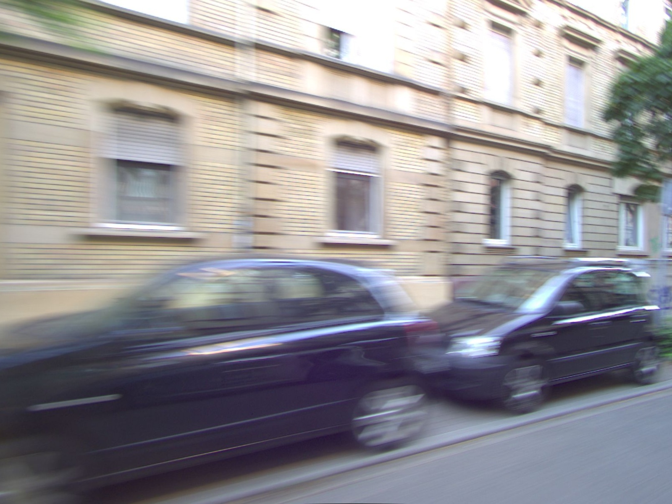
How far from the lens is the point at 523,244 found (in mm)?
10793

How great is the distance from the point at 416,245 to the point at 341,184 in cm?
215

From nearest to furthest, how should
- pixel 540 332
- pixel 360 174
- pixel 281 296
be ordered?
1. pixel 281 296
2. pixel 540 332
3. pixel 360 174

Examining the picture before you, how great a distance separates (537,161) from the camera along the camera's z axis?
11.0 metres

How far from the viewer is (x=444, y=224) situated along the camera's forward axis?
979cm

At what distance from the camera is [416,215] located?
30.4 feet

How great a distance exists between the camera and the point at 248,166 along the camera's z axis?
7583 millimetres

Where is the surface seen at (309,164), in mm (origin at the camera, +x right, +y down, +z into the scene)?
(-508, -1649, 8112)

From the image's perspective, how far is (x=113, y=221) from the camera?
7033 millimetres

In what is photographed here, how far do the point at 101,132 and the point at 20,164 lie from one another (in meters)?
1.19

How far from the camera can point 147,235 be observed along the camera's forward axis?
6.94m

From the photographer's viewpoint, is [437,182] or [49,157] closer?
[49,157]

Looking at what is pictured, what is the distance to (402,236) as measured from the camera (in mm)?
9079

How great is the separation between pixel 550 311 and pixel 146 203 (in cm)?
653

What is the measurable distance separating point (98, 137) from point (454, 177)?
722 centimetres

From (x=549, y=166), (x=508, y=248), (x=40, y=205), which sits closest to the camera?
(x=40, y=205)

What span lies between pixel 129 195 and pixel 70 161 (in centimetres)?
98

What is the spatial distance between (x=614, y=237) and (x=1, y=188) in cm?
1555

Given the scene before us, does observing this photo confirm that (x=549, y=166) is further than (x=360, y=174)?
Yes

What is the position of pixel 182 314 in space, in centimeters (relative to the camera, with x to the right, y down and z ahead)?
(-141, 56, 391)

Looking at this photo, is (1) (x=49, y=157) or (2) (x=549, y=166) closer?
(1) (x=49, y=157)

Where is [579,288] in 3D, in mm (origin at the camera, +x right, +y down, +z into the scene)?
(3046, 441, 5009)

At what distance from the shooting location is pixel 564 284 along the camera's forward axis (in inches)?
177
